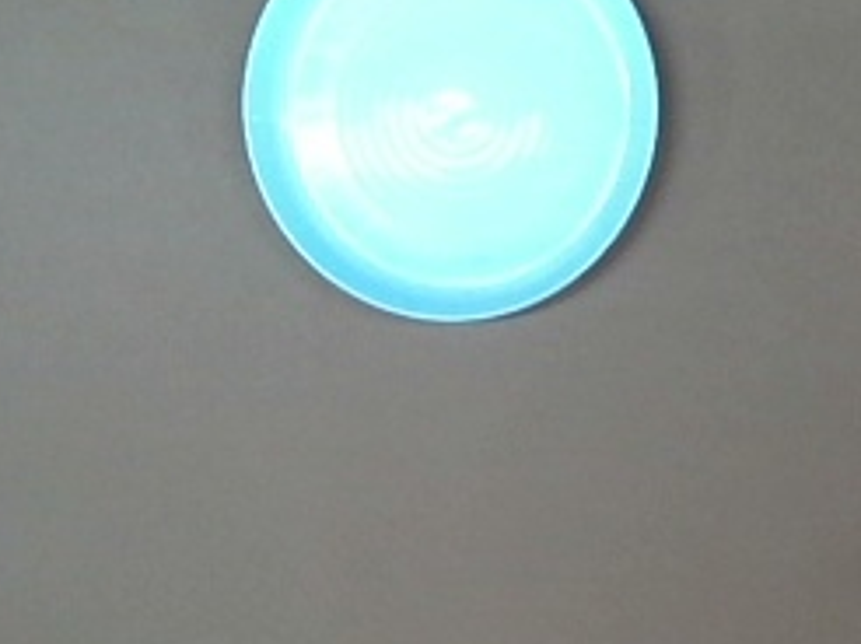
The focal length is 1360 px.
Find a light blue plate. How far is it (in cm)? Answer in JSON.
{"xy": [449, 71], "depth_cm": 60.4}
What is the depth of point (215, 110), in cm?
61.9
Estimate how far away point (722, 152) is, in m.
0.606
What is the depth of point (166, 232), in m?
0.630
